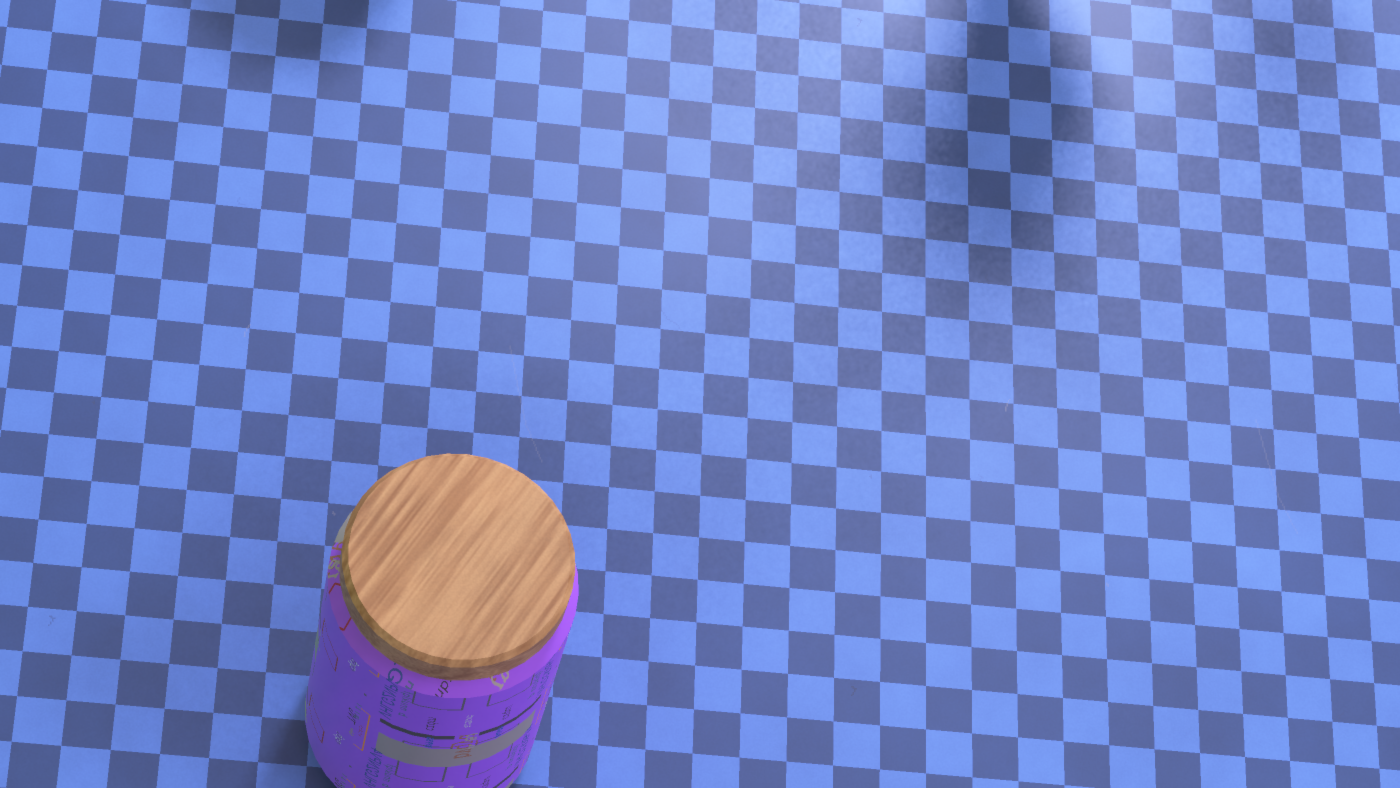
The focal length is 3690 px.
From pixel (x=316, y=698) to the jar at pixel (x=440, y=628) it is 0.1 m.
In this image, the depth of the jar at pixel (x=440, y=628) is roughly 1.2 m.
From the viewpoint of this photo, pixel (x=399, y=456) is 1.4 m away.
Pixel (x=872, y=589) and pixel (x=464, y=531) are 0.2 m apart.
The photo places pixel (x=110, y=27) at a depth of 1.5 m.
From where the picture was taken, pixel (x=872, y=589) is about 1.4 m away.
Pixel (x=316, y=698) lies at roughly 1.3 m from the camera.
